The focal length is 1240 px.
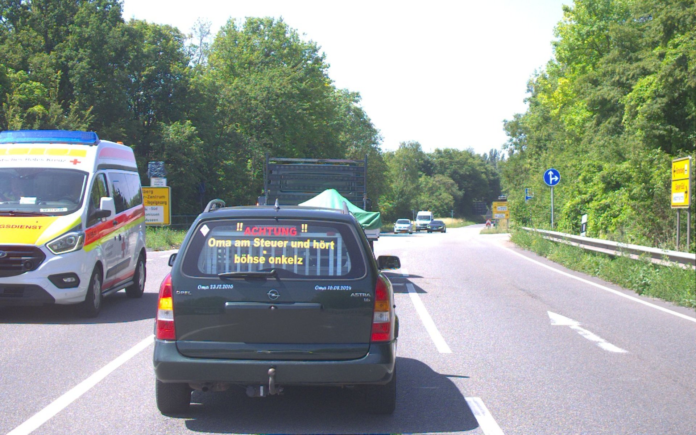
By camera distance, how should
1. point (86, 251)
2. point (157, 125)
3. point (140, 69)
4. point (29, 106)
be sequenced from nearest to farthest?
point (86, 251) < point (29, 106) < point (140, 69) < point (157, 125)

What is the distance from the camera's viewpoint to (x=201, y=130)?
2924 inches

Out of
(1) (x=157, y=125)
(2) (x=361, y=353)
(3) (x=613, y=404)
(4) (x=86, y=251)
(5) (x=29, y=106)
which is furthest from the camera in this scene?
(1) (x=157, y=125)

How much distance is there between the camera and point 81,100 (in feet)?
222

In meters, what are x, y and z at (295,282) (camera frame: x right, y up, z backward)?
(-0.32, -0.44, -7.92)

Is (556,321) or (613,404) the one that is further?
(556,321)

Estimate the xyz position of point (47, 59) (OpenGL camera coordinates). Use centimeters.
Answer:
(-1552, 795, -6463)

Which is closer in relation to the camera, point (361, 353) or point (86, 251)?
point (361, 353)

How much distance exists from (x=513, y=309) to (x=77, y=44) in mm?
53209

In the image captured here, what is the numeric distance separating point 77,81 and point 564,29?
30.0 m

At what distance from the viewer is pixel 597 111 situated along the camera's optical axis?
53431 millimetres

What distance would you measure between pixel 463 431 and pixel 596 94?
42837 mm

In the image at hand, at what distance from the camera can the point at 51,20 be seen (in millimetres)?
67796

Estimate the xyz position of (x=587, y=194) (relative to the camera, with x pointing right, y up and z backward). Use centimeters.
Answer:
(855, 67, -4394)

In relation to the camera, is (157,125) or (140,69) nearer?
(140,69)

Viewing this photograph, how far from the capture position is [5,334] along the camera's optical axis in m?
13.7

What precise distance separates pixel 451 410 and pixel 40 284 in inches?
308

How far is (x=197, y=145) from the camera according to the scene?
7474 centimetres

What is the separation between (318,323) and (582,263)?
22.6 m

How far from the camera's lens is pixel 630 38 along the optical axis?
4933 cm

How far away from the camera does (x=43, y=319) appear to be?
15.1 m

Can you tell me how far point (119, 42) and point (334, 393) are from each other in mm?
60301

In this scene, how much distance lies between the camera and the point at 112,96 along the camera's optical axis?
66782mm
